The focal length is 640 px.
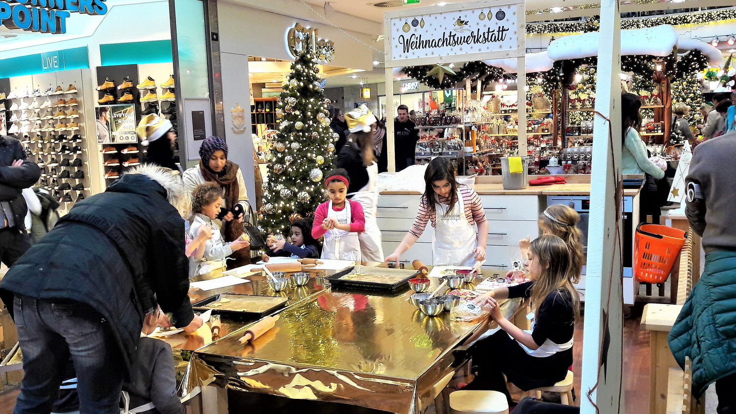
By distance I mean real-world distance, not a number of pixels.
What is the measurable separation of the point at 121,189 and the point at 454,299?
1558 mm

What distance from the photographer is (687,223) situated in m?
4.79

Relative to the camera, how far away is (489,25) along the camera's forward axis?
6.73 meters

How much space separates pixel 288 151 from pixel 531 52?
10936 mm

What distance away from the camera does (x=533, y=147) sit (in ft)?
43.5

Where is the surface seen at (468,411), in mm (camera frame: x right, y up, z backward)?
(430, -877, -2749)

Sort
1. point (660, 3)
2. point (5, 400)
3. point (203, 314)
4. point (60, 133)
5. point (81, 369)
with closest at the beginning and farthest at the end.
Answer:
point (81, 369) → point (203, 314) → point (5, 400) → point (60, 133) → point (660, 3)

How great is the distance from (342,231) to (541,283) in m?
2.01

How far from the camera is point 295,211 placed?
7.52 m

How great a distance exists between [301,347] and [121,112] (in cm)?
732

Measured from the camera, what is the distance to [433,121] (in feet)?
29.1

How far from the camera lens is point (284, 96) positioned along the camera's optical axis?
7.64 m

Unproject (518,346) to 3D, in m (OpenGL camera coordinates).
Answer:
(0.71, -0.67, -3.07)

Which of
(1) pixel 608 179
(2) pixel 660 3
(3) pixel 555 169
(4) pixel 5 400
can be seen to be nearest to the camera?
(1) pixel 608 179

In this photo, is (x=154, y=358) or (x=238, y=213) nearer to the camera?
(x=154, y=358)

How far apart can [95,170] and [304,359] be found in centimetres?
797

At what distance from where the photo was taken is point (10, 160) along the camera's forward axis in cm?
436

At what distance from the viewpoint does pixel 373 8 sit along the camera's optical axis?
10.6 m

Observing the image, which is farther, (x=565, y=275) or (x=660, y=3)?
(x=660, y=3)

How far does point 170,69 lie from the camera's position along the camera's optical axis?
8164mm

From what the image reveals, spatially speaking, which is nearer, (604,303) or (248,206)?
(604,303)

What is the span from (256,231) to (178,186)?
2.17 m

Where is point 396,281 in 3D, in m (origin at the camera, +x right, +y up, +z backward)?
(0.15, -0.40, -3.43)
